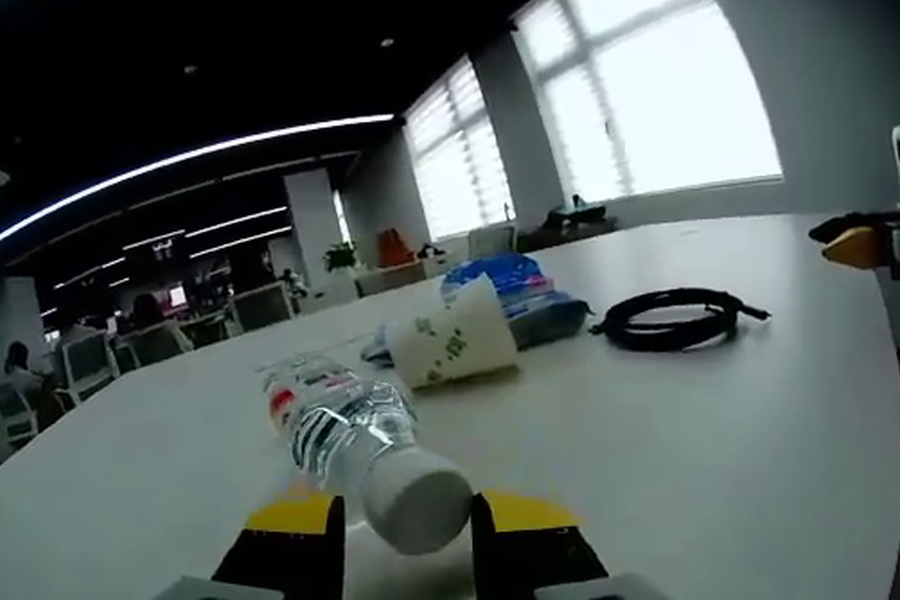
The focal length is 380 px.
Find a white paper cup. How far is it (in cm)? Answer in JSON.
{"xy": [453, 351], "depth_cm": 27.9}
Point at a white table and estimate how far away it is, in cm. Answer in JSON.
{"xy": [712, 439], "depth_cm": 13.7}
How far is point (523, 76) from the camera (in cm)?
271.2
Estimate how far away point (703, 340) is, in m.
0.23
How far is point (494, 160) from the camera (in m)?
3.51
